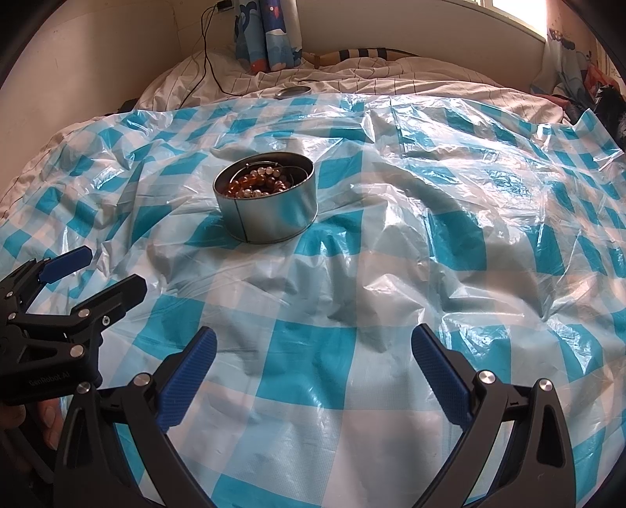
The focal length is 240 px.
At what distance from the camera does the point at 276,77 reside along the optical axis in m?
0.63

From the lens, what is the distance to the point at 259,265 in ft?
0.62

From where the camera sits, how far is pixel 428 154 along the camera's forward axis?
0.28m

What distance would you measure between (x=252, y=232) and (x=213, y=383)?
13.1 cm

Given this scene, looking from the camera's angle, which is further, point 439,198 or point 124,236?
point 124,236

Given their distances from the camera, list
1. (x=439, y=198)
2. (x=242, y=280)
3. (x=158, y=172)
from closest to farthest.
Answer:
(x=242, y=280)
(x=439, y=198)
(x=158, y=172)

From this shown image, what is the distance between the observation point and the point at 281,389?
131 mm

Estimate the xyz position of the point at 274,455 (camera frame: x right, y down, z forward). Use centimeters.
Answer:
(-2.2, 10.7, 9.9)

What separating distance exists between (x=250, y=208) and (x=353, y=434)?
6.99 inches

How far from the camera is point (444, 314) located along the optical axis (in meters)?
0.15

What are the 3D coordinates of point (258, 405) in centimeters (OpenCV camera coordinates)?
(-3.4, 8.8, 12.5)

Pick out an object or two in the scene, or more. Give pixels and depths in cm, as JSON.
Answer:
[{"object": "beads", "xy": [258, 182], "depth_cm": 23.1}, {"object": "tin", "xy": [269, 212], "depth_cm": 19.7}, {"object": "sheet", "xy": [391, 274], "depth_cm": 16.7}]

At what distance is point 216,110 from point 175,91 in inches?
7.95

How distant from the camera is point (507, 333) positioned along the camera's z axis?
0.407 ft

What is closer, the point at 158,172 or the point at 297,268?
the point at 297,268

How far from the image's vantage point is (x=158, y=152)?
325mm

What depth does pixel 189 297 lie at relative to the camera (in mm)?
174

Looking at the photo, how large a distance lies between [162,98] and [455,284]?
0.83m
